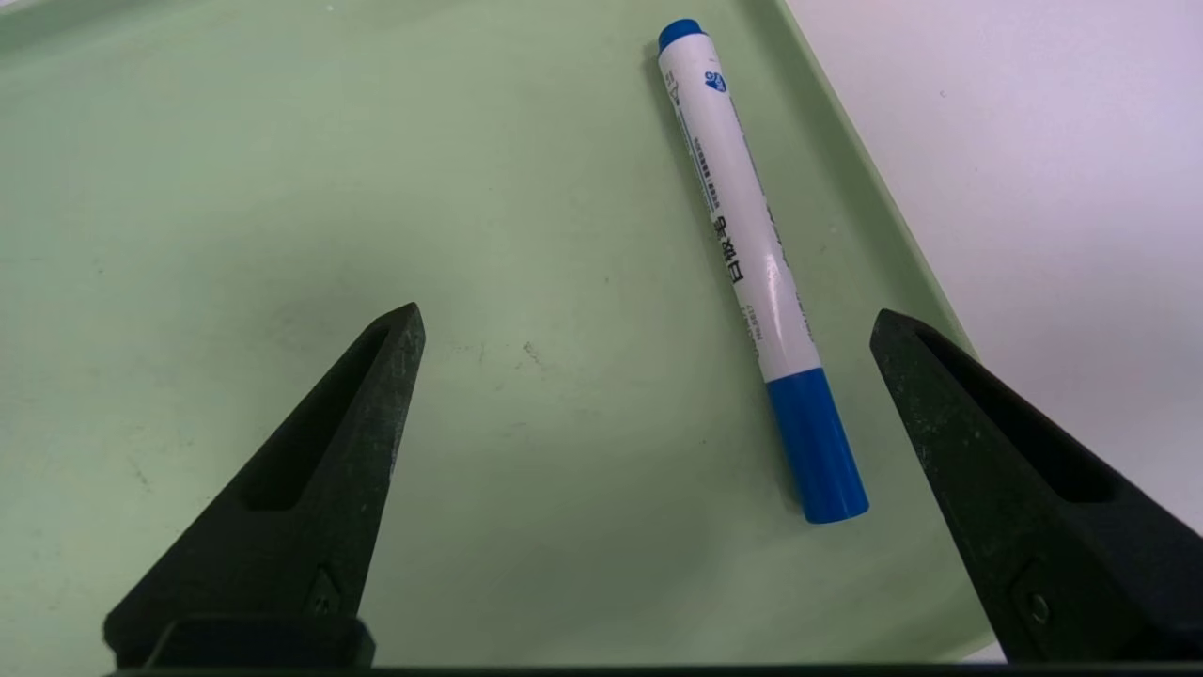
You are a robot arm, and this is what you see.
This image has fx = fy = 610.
[request] Which of these two is further from the camera: the blue cap, the green tray?
[reply] green tray
[request] How long is the blue cap please? [centimeters]
[reply] 3.8
[request] How broad is the blue cap? [centimeters]
[reply] 1.6
[request] Checking: how far is the blue cap near column 818, row 446 from the green tray near column 282, row 188? [centimeters]
[reply] 16.9
